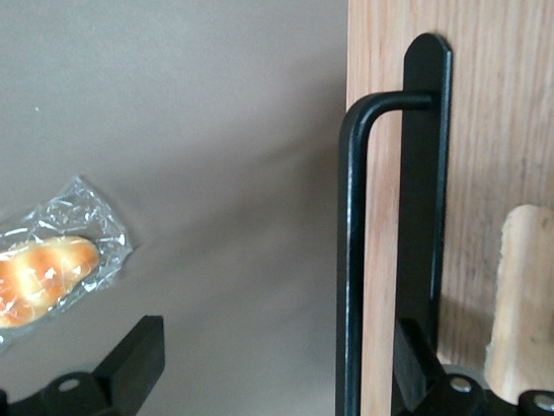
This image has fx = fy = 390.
**State the distance between the gripper fingertips and the orange bread roll. Reply in plain English.**
The orange bread roll sits 258 mm from the gripper's fingertips.

